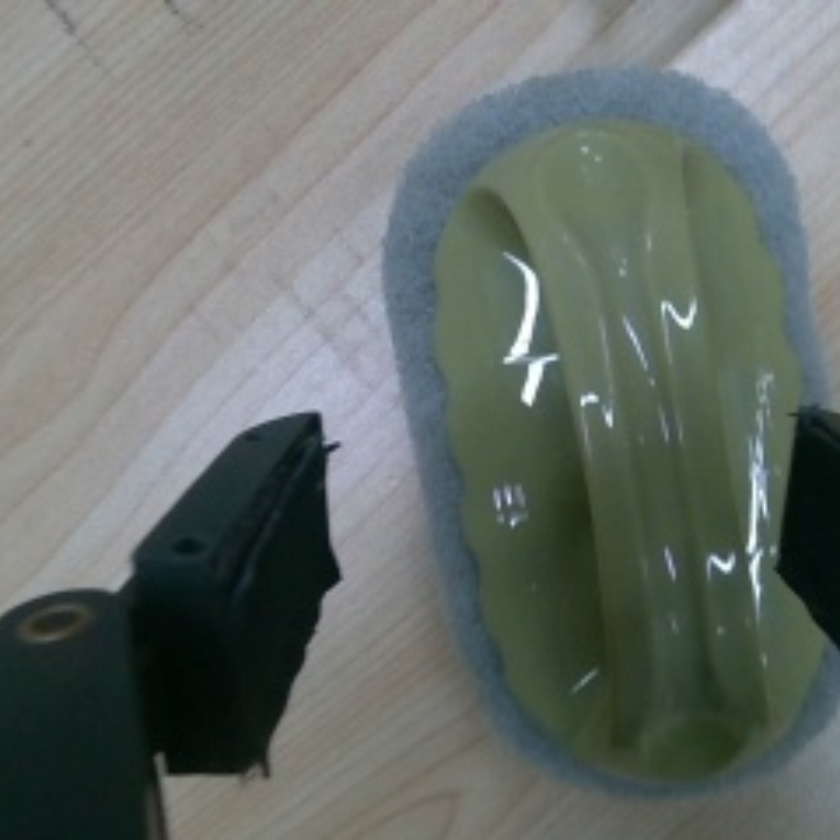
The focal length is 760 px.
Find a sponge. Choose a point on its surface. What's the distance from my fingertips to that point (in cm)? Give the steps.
Where the fingertips would meet: at (544, 470), depth ≈ 11.4 cm
Sponge: at (673, 736), depth ≈ 12.2 cm
Ahead = object depth − fingertip depth = 12.2 − 11.4 = 0.8 cm
Right of the fingertips ≈ 2.2 cm
Down from the fingertips ≈ 4.3 cm
Straight-line distance = √(ahead² + right² + down²) = √(0.8² + 2.2² + 4.3²) = 4.9 cm
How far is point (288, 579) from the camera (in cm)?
8.5
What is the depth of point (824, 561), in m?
0.089
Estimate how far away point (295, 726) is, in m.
0.168
